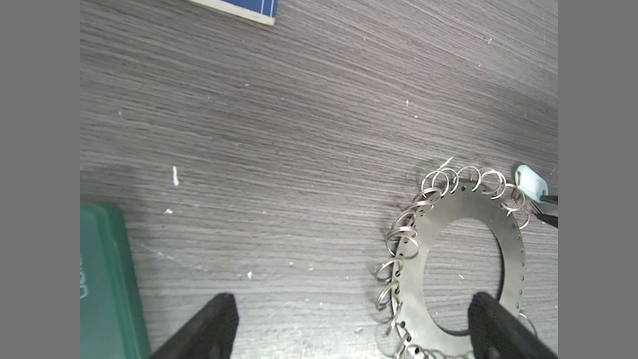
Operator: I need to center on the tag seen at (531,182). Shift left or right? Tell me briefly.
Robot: Confirmed: right.
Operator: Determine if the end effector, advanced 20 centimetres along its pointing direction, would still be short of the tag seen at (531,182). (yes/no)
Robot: no
